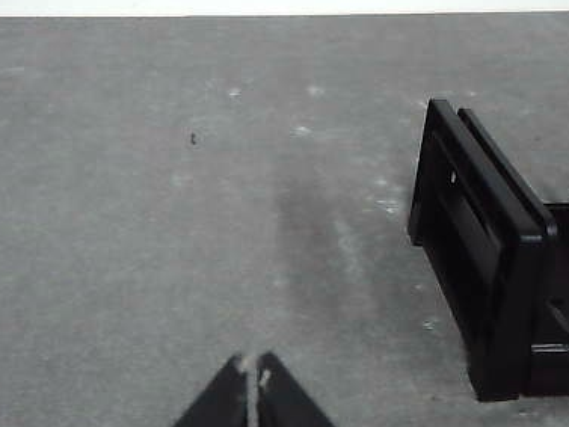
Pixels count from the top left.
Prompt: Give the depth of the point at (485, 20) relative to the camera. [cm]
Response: 69.1 centimetres

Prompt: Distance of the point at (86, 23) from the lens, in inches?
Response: 26.6 inches

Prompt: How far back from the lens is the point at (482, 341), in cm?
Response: 26.9 centimetres

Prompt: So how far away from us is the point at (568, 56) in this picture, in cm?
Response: 60.9 centimetres

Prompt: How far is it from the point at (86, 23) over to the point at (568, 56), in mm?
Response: 450 millimetres

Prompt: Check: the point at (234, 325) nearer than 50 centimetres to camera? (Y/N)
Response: Y

